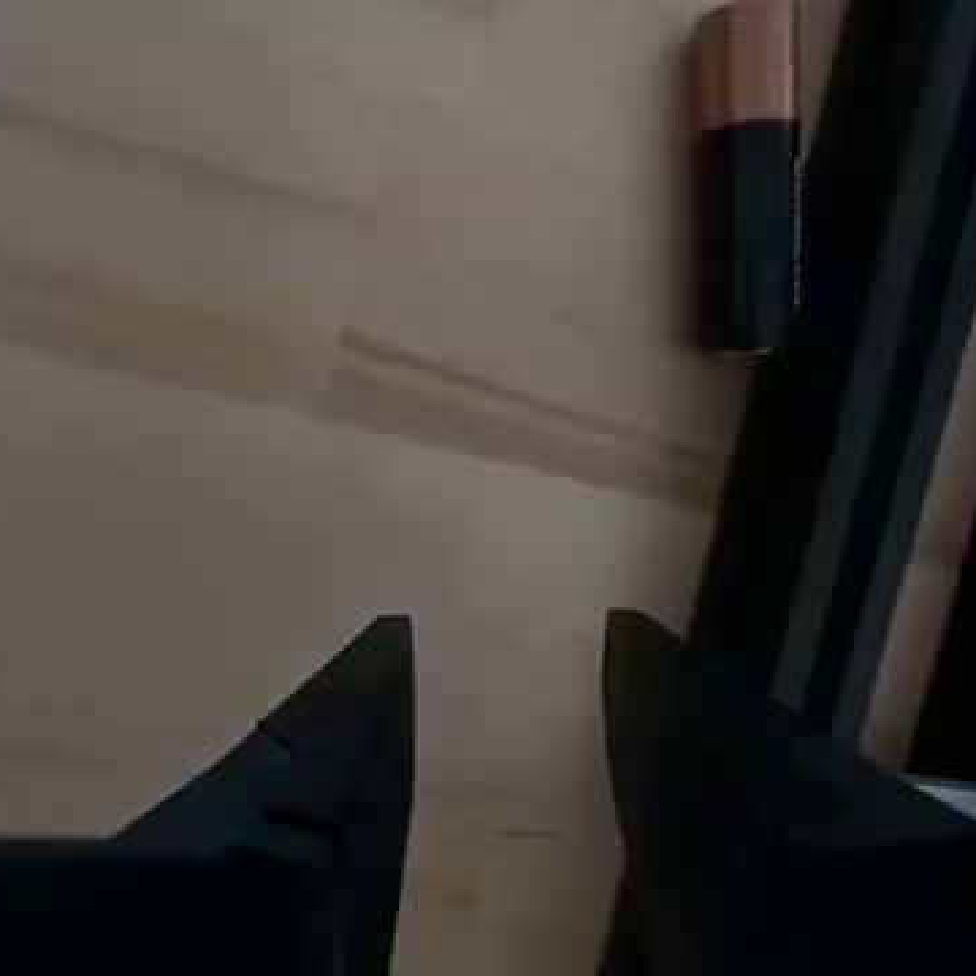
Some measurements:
**Question:** Left or right: which way must the jaws travel to line up with the copper-ended battery at [744, 177]?
**Answer:** right

**Question:** How much up or down, in tool terms, separates the jaws' aim from the copper-ended battery at [744, 177], in cm?
**Answer:** 5.4 centimeters up

**Question:** How far must you still advance to be level with the copper-ended battery at [744, 177], in cm?
**Answer:** 3.7 centimeters

